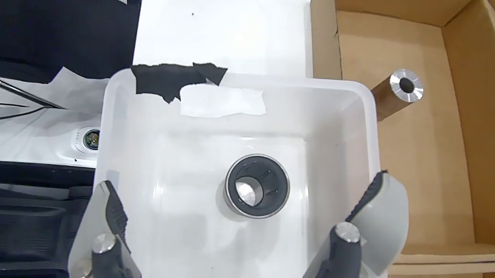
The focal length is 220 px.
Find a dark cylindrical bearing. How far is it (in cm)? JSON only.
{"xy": [256, 183], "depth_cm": 24.1}
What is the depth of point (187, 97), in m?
0.183
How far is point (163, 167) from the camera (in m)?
0.242
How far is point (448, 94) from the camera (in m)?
0.279
